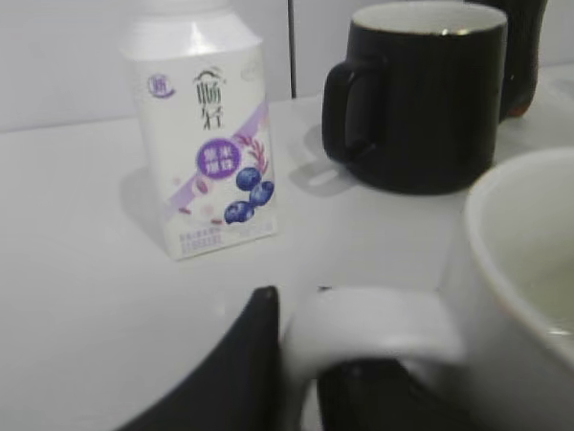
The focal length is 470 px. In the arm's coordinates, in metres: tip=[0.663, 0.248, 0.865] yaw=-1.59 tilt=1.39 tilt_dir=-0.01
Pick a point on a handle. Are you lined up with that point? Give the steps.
Handle: at (346, 72)
Going straight down, the gripper lands at: (297, 422)
Offset right in the picture ≈ 0.025 m
Offset up in the picture ≈ 0.140 m
Picture right, in the arm's axes = (cos(yaw), sin(yaw)) = (cos(-1.59), sin(-1.59)) = (-0.019, -1.000)
Picture up, in the arm's axes = (-sin(yaw), cos(yaw)) = (1.000, -0.019)
Move = offset right · picture right + offset up · picture up = 0.025 · (-0.019, -1.000) + 0.140 · (1.000, -0.019) = (0.140, -0.028) m
New position = tip + move = (0.663, 0.248) + (0.140, -0.028) = (0.803, 0.220) m
Distance to move = √(0.140² + (-0.028)²) = 0.143 m
Lined up (within 0.02 m)? 0.143 ≥ 0.02, so no
